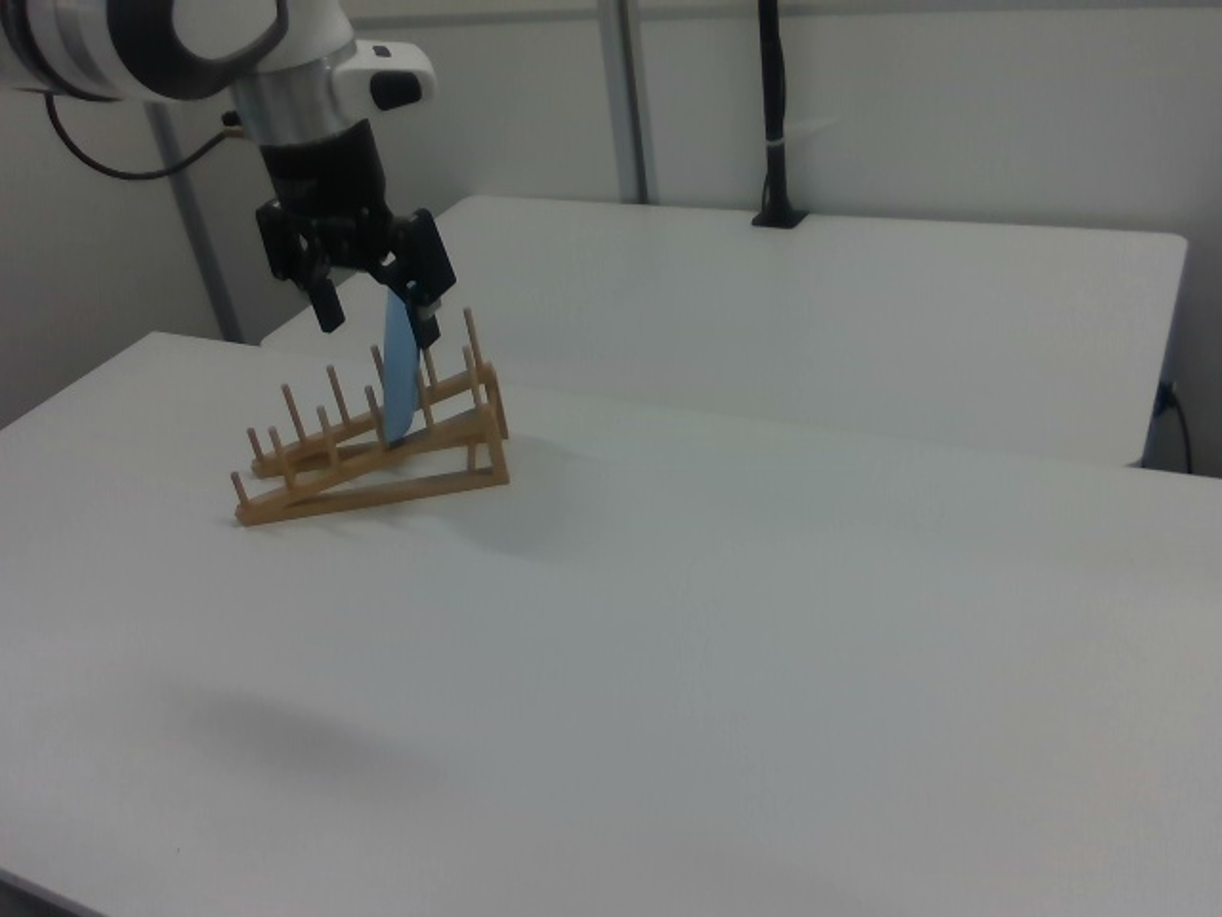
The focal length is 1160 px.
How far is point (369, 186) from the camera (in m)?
0.787
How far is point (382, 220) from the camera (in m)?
0.805
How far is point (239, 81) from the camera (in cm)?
72.5
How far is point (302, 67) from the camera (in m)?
0.718
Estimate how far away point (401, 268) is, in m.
0.824
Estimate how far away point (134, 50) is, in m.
0.623
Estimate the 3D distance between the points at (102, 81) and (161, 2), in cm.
6.7
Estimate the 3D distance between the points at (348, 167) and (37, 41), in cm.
19.4
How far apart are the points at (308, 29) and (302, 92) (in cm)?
3.8
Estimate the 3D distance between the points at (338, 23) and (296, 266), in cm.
20.4
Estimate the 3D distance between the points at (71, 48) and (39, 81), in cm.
6.0
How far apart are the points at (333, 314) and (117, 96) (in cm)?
25.4
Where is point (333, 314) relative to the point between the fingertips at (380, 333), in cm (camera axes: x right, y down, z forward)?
-3.9, -1.6, 1.3
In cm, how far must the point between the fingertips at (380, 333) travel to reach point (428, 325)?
6.0
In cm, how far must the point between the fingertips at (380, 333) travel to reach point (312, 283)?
6.2
